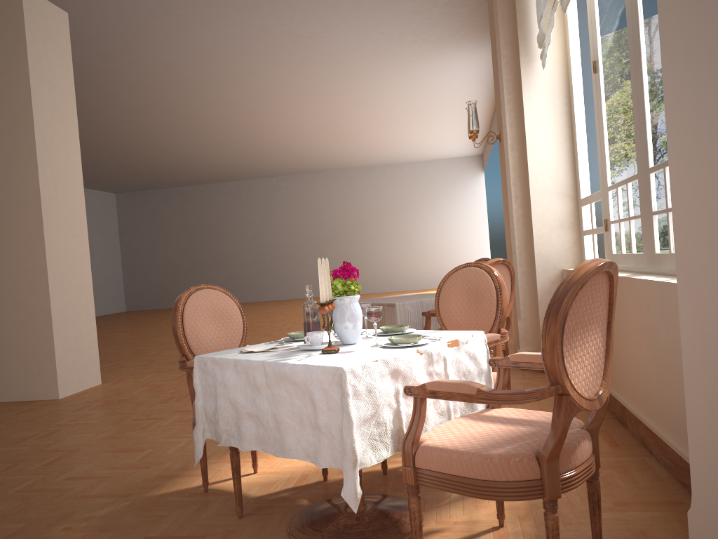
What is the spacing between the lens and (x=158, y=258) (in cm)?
2086

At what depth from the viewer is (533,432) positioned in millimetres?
1827

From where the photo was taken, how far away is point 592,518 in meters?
1.86

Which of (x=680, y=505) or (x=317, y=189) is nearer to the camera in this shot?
(x=680, y=505)

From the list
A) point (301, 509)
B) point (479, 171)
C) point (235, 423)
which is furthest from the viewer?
point (479, 171)

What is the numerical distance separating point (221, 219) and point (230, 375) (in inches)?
745

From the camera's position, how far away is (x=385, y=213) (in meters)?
19.6

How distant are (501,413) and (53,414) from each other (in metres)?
3.99

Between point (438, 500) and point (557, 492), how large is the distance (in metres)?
0.93

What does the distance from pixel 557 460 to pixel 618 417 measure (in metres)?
1.99

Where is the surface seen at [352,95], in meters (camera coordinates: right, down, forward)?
(-0.12, -3.27, 11.24)

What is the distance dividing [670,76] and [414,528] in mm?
1365

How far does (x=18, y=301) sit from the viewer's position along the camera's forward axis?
548 centimetres

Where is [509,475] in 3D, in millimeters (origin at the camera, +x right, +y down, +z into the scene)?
(399, 525, 1648)

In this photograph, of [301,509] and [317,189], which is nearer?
[301,509]

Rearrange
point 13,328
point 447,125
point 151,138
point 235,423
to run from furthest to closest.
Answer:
point 447,125 → point 151,138 → point 13,328 → point 235,423

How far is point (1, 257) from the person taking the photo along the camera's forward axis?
18.0 feet

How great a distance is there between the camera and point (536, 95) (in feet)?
15.7

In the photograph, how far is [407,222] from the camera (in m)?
19.5

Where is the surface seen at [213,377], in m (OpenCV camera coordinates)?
(-0.52, 0.36, 2.22)

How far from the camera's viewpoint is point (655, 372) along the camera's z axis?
8.71 feet

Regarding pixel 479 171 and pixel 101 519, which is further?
pixel 479 171

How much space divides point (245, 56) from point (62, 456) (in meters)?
6.61
